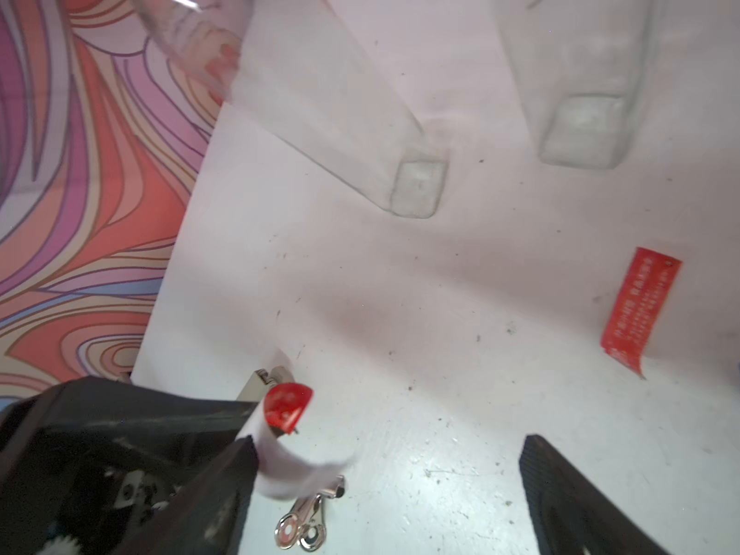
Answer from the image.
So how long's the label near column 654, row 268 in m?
0.061 m.
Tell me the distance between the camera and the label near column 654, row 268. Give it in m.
0.176 m.
